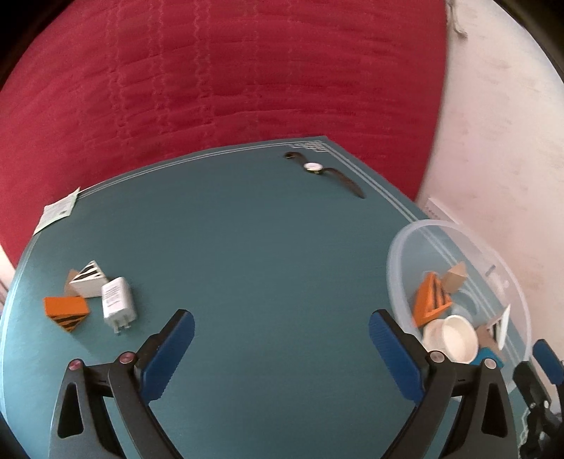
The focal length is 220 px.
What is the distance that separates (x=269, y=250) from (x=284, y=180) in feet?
0.494

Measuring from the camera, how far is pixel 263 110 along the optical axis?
422 mm

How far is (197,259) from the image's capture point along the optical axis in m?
0.221

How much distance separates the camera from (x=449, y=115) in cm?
51.7

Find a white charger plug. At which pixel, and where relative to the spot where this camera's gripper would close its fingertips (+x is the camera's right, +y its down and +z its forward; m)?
[118,304], offset (-0.151, 0.017, 0.022)

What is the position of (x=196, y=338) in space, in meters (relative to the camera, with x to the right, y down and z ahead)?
(-0.074, 0.076, 0.161)

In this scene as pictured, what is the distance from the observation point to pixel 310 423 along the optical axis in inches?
4.63

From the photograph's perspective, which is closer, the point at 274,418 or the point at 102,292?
the point at 274,418

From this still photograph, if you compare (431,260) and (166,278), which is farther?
(431,260)

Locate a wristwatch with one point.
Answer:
(317, 168)

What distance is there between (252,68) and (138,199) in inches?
13.85

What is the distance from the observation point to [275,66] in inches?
13.89

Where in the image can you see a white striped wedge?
(88, 284)

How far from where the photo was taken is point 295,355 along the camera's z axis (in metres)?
0.156

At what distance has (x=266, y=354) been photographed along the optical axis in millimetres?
157

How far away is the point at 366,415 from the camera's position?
0.389 ft

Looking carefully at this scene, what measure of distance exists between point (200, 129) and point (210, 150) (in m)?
0.055

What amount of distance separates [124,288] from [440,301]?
29.6 centimetres

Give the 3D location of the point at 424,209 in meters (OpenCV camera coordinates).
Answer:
(0.603, -0.164, 0.780)

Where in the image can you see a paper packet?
[58,212]

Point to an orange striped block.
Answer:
(65,313)

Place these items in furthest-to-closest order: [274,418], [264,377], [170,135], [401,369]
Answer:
1. [170,135]
2. [264,377]
3. [274,418]
4. [401,369]
